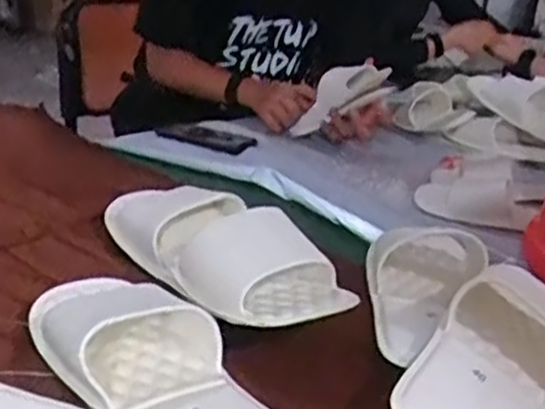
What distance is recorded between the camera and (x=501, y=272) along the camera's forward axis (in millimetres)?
589

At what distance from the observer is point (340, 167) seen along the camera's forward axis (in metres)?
1.121

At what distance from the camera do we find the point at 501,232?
40.31 inches

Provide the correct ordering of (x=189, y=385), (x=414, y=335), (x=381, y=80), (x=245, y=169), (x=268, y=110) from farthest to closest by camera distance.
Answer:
(x=268, y=110) → (x=381, y=80) → (x=245, y=169) → (x=414, y=335) → (x=189, y=385)

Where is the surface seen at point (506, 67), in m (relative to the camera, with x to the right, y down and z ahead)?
(0.646, -0.380, 2.013)

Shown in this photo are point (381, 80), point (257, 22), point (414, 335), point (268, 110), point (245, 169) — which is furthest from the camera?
point (257, 22)

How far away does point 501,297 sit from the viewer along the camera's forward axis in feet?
1.846

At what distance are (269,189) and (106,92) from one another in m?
0.921

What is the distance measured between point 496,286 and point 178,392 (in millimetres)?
263

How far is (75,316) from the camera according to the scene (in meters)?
0.520

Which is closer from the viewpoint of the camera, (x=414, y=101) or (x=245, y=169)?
(x=245, y=169)

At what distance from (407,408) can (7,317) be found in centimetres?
28.4

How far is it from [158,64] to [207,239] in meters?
1.085

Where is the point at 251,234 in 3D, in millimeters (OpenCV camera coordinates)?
(-17, 24, 585)

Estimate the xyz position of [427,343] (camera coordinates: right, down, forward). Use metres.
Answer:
(0.109, 0.098, 0.514)

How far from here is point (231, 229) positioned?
1.918 ft

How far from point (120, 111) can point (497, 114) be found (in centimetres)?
84.0

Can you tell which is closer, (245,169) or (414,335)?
(414,335)

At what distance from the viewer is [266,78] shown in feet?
5.320

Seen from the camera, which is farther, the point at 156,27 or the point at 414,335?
the point at 156,27

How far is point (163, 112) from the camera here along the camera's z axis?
1642 mm

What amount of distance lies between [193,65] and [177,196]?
0.895 m

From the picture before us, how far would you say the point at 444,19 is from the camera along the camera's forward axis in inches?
83.18
